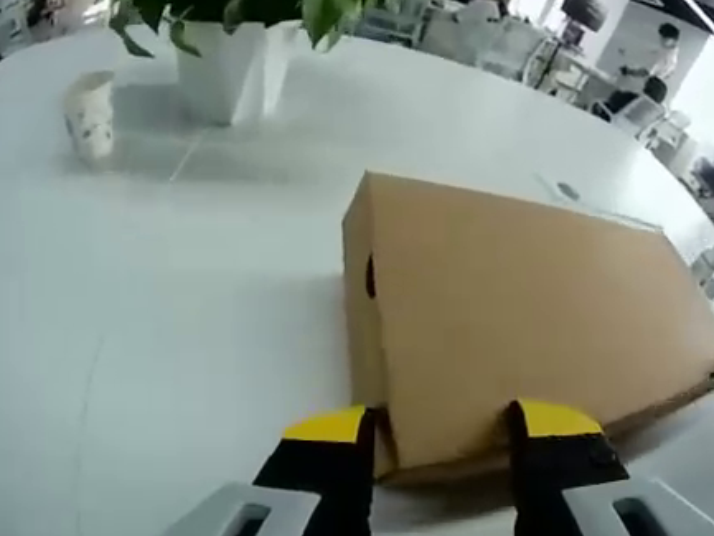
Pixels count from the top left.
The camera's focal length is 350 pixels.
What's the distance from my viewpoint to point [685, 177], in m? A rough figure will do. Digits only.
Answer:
2.91
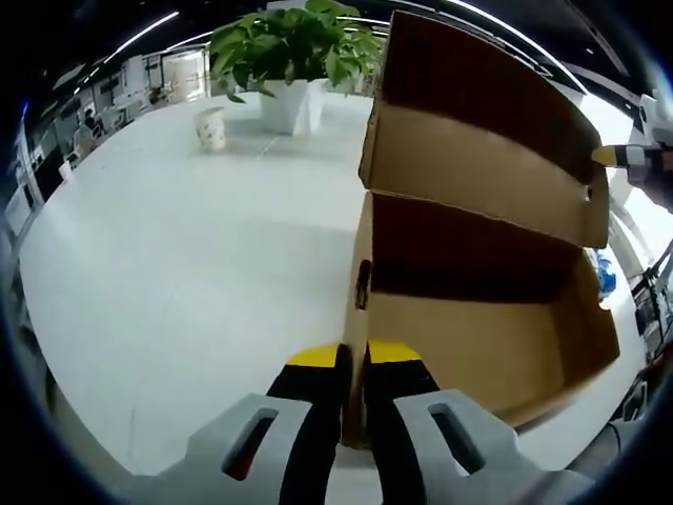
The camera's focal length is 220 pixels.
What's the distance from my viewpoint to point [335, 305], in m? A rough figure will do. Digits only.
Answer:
0.19
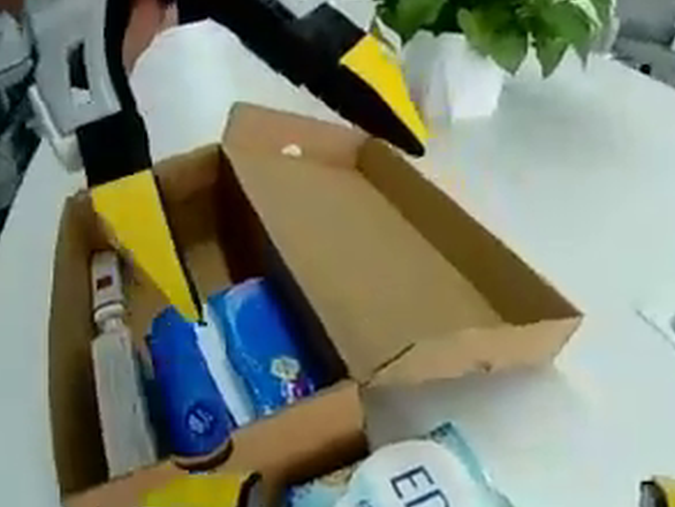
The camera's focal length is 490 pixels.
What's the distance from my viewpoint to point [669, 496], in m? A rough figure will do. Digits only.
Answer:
0.08
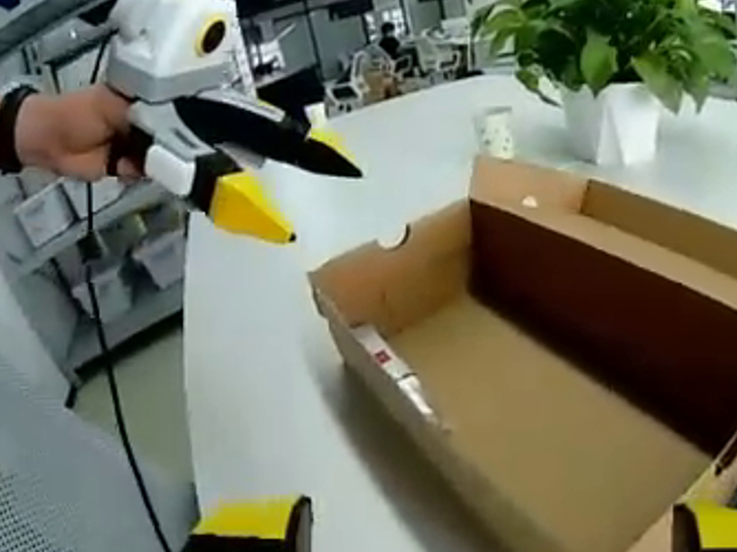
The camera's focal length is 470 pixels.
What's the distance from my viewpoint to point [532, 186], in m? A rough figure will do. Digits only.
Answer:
0.42
